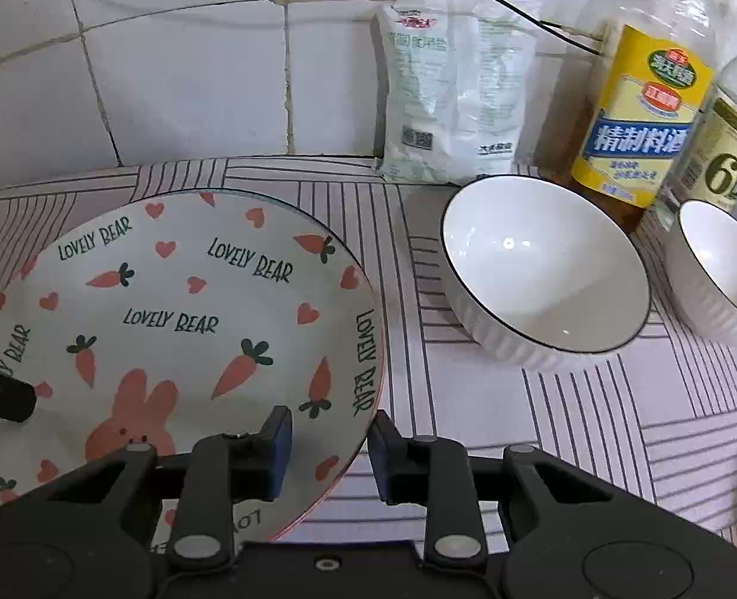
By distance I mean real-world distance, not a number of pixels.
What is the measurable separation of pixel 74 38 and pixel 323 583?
35.8cm

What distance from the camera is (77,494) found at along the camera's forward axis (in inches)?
2.47

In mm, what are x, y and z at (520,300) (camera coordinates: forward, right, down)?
(259, 93, 0)

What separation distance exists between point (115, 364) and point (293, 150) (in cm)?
22.9

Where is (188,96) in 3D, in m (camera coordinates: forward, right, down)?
(0.289, -0.132, -0.157)

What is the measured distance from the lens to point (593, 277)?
24.1cm

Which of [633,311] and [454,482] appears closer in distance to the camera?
[454,482]

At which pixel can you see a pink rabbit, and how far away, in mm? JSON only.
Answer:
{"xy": [131, 425], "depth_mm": 168}

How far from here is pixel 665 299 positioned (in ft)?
0.925

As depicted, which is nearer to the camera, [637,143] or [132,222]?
[132,222]

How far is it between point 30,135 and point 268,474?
14.97 inches

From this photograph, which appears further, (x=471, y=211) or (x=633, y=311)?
(x=471, y=211)

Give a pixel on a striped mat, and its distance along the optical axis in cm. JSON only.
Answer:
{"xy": [598, 414], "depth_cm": 22.2}

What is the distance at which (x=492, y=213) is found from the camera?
0.243 m

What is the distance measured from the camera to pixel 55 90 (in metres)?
0.256

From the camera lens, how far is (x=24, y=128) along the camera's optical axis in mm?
273

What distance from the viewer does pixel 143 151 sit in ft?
1.053

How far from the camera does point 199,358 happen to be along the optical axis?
189mm

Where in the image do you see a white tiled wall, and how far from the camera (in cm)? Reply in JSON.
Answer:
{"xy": [185, 58], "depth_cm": 26.4}

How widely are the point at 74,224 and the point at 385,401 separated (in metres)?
0.260
